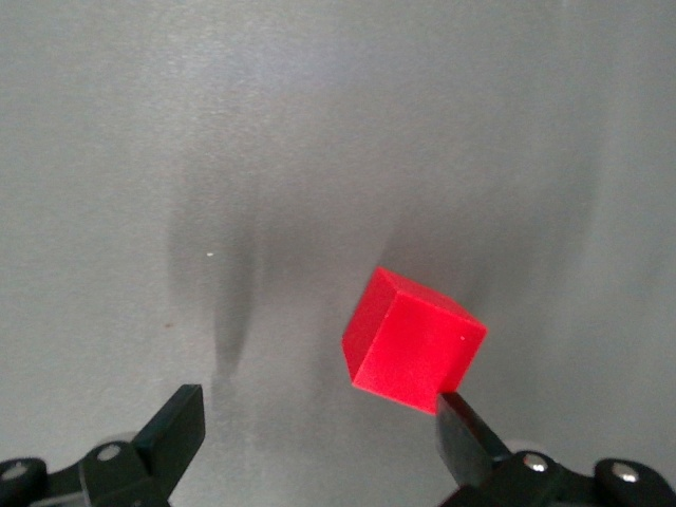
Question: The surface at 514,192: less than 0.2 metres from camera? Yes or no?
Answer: Yes.

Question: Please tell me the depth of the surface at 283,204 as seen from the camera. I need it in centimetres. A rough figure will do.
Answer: Approx. 16 centimetres.

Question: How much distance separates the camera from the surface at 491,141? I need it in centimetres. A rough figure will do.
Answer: Approx. 16 centimetres.

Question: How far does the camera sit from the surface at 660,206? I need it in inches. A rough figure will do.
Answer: Approx. 7 inches.

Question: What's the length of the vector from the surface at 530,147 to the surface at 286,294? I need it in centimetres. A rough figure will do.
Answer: Approx. 11 centimetres.

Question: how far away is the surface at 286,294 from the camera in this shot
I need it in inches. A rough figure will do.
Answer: Approx. 6 inches.

